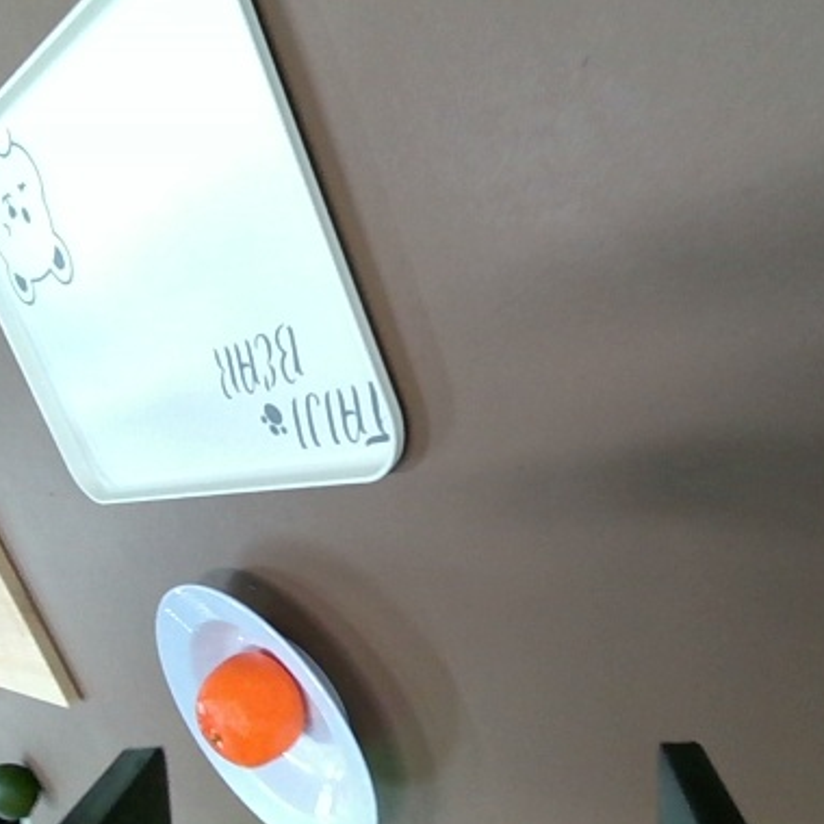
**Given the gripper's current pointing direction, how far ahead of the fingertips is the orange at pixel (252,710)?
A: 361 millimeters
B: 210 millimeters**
A

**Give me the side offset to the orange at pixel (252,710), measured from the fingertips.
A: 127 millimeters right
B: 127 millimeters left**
B

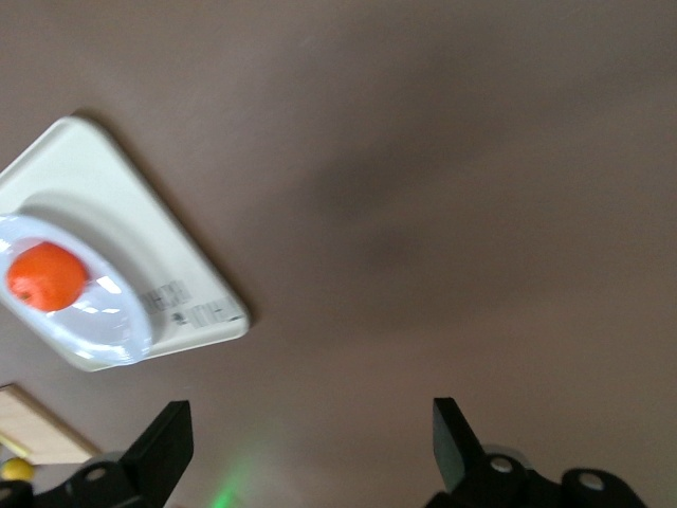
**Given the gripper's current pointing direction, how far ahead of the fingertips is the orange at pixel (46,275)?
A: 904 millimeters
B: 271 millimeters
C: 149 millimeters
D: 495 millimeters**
B

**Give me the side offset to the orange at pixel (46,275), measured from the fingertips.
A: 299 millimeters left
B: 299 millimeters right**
A

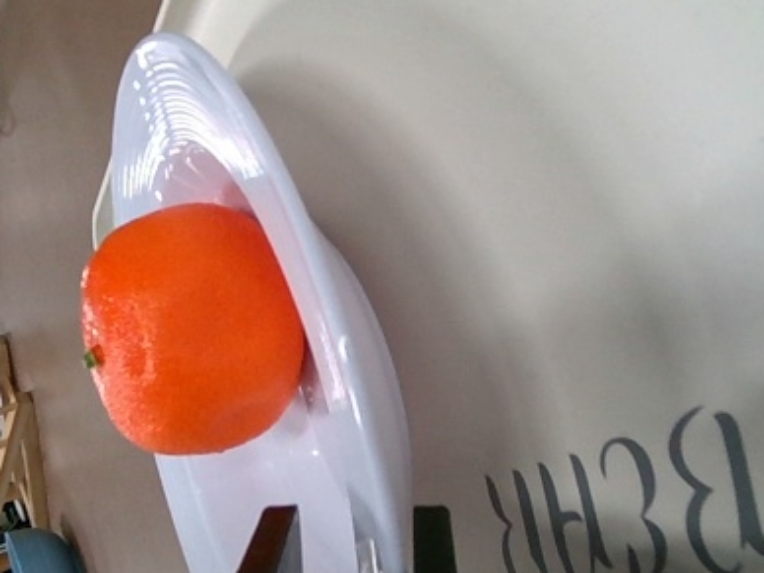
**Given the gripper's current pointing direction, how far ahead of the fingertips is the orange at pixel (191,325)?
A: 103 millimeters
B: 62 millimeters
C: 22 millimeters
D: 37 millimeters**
D

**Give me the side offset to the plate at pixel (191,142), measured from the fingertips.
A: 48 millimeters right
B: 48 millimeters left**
B

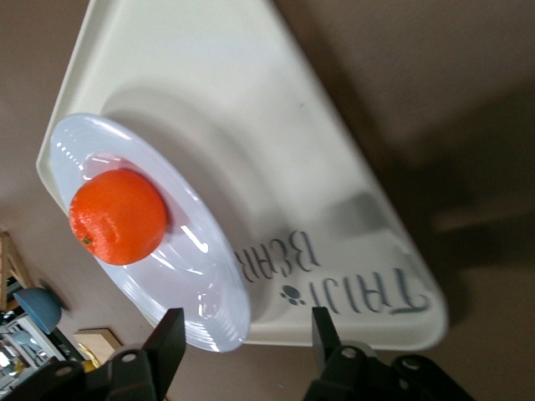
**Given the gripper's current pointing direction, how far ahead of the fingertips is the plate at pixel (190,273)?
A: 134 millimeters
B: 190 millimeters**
A

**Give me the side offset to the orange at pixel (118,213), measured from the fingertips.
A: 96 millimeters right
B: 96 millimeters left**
B

